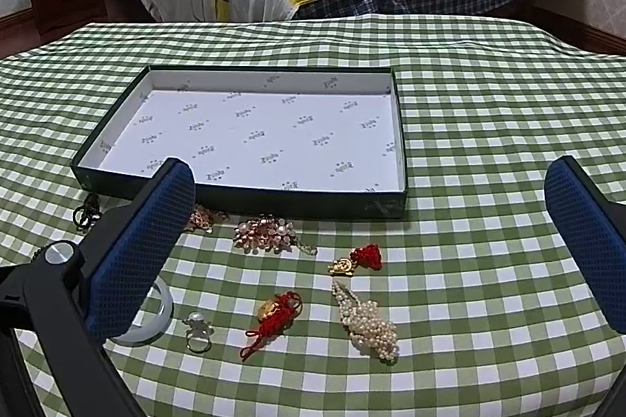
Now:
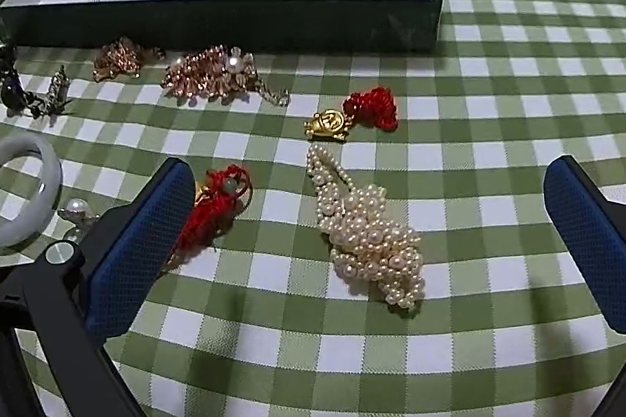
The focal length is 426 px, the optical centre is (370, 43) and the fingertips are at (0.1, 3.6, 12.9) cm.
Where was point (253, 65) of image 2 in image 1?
[292, 229]
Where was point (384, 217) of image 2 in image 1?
[377, 316]
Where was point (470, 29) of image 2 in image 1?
[427, 200]
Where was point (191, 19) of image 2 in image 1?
[246, 199]
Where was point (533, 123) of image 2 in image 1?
[463, 262]
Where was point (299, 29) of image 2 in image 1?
[318, 207]
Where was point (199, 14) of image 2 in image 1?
[252, 197]
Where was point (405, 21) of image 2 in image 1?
[385, 203]
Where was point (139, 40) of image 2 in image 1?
[208, 206]
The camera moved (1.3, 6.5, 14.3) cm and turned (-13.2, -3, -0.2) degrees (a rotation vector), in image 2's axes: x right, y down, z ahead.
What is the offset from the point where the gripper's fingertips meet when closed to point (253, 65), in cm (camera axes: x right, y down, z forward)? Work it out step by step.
Match in image 1: (292, 229)
Lens distortion: too large to triangulate
Estimated depth ≈ 21.3 cm
Right of the camera ≈ -6.0 cm
Down from the camera ≈ 1.1 cm
From the fingertips = (right, down, depth) - fingertips = (-6.0, 1.1, 21.3) - (0.1, 3.6, 12.9) = (-6.1, -2.5, 8.4) cm
Between the fingers? no
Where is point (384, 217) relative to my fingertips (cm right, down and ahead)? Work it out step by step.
Match in image 1: (377, 316)
Lens distortion: too large to triangulate
Estimated depth ≈ 14.2 cm
Right of the camera ≈ 0.5 cm
Down from the camera ≈ 6.2 cm
From the fingertips = (right, down, depth) - fingertips = (0.5, 6.2, 14.2) - (0.1, 3.6, 12.9) = (0.4, 2.6, 1.3) cm
Between the fingers? no
